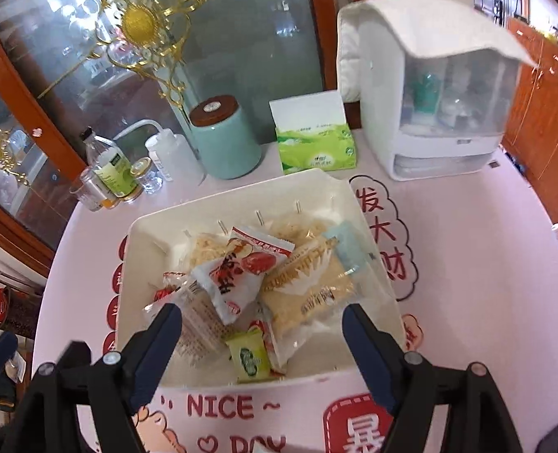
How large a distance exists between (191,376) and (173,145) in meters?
0.367

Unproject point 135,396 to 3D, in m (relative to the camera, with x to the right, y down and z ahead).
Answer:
(-0.044, 0.052, 0.055)

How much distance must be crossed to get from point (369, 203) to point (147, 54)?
46.4 centimetres

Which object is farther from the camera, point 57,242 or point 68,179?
point 57,242

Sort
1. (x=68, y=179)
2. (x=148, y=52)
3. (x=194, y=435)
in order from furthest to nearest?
(x=68, y=179)
(x=148, y=52)
(x=194, y=435)

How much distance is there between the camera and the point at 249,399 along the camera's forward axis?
25.1 cm

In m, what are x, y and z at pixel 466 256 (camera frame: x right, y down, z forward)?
(0.280, 0.040, 0.298)

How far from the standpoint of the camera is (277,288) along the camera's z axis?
27.8 centimetres

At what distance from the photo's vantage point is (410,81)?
0.810 feet

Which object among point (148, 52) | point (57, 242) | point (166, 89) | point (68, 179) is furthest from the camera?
point (57, 242)

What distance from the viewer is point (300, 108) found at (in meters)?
0.394

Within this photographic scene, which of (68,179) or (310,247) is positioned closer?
(310,247)

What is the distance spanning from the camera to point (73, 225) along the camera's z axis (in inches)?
19.80

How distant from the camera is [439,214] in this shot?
1.131 ft

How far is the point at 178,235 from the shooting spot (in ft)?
1.226

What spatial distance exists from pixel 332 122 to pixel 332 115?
13 mm

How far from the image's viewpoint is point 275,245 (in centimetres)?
29.6

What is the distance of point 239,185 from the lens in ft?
1.477

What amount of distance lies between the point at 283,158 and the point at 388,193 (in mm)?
180

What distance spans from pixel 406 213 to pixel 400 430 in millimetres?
362

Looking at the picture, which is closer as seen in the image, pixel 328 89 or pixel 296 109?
pixel 296 109

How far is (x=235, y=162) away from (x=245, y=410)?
0.385m

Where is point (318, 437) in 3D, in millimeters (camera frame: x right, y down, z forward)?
(51, 240, 212)
